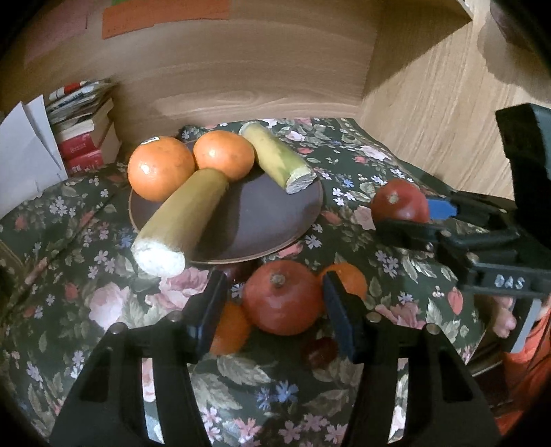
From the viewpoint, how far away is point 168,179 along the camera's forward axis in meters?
0.162

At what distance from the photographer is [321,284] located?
114 millimetres

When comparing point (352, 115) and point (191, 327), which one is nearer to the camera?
point (191, 327)

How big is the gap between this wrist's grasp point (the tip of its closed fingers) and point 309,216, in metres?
0.071

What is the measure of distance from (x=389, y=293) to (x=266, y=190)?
15.6cm

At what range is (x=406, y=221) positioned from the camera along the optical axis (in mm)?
116

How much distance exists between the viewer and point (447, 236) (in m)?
0.089

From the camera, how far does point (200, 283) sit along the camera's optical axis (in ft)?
0.477

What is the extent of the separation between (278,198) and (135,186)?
0.140m

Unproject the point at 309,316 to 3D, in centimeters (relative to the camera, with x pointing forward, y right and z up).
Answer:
(10.6, 1.9, -5.2)

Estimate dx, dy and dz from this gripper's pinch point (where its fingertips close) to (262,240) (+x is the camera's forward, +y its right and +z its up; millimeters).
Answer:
(36, -10, 20)

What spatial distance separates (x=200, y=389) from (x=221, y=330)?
0.043 meters

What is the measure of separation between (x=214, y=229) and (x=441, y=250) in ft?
0.552

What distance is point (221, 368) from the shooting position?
0.332 feet

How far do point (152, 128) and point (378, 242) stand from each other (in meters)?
0.378

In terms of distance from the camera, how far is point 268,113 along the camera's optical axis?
0.368 meters

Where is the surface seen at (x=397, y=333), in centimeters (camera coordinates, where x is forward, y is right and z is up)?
(6.0, 4.4, -4.1)

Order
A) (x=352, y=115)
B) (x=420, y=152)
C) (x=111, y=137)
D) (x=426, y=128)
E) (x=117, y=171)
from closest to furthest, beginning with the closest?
(x=117, y=171) < (x=111, y=137) < (x=426, y=128) < (x=420, y=152) < (x=352, y=115)

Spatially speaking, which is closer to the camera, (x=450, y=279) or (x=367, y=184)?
(x=450, y=279)

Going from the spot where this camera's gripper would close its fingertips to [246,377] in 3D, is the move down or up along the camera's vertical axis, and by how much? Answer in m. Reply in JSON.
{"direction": "down", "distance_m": 0.057}

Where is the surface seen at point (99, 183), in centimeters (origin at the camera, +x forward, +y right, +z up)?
(17.8, -20.5, 4.4)

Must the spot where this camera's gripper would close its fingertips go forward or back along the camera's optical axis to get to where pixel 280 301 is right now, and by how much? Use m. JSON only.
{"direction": "back", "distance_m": 0.028}

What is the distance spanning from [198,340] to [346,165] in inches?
11.24

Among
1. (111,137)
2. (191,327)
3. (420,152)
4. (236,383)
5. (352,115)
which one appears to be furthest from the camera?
(352,115)

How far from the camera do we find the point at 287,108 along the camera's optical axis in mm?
374

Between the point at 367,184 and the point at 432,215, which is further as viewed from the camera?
the point at 367,184

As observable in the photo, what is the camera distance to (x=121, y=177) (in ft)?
0.669
